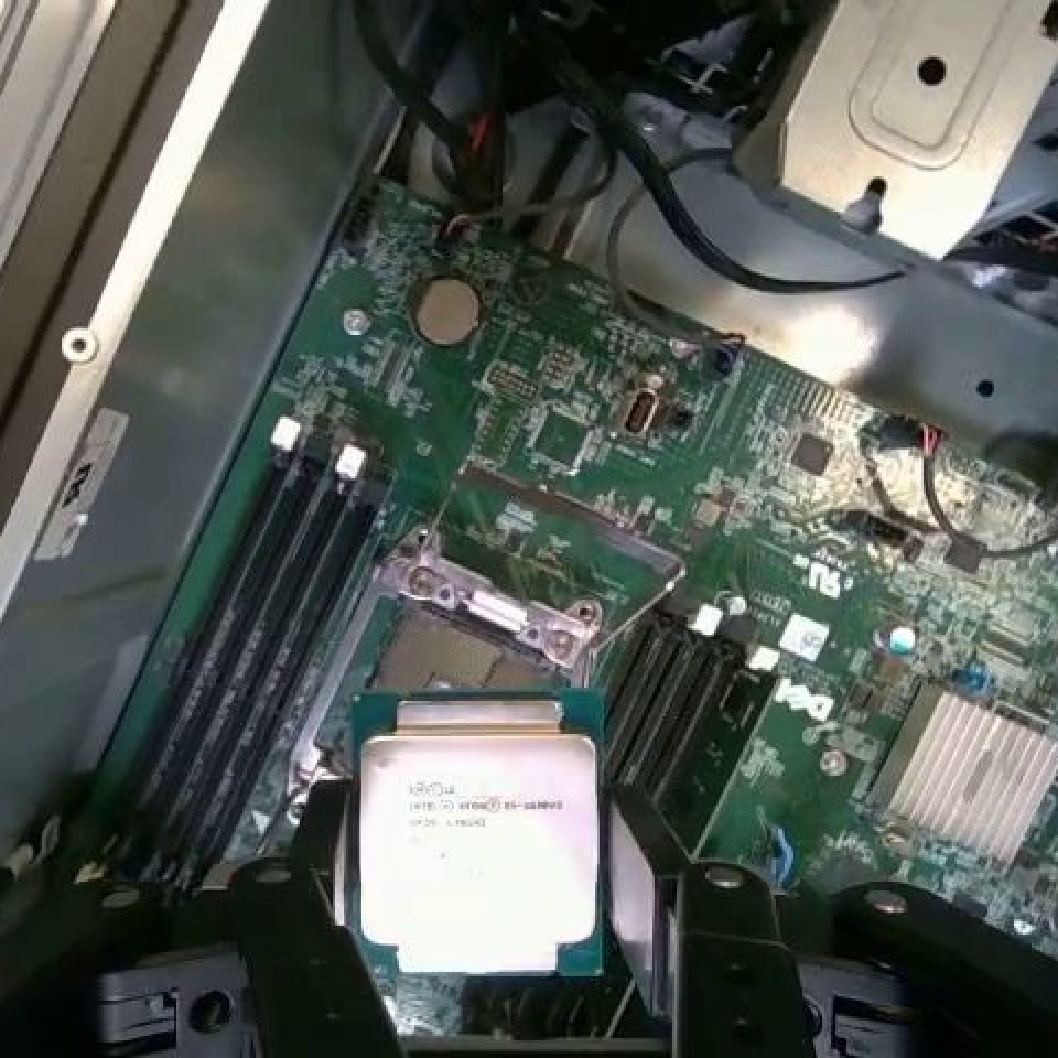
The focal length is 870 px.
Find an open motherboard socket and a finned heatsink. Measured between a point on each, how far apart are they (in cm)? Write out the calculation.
Open motherboard socket: at (486, 629), depth ≈ 26.6 cm
Finned heatsink: at (966, 772), depth ≈ 26.6 cm
Difference across the image ≈ 15.6 cm
Depth difference = 26.6 − 26.6 = 0.0 cm
Straight-line distance = √(difference across the image² + depth difference²) = √(15.6² + 0.0²) = 15.6 cm
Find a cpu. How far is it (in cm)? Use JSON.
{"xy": [479, 827], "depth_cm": 13.5}
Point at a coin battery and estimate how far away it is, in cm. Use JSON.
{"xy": [448, 309], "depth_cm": 26.4}
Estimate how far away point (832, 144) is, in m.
0.18
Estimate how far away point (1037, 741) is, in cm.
26.7
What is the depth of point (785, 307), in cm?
28.3
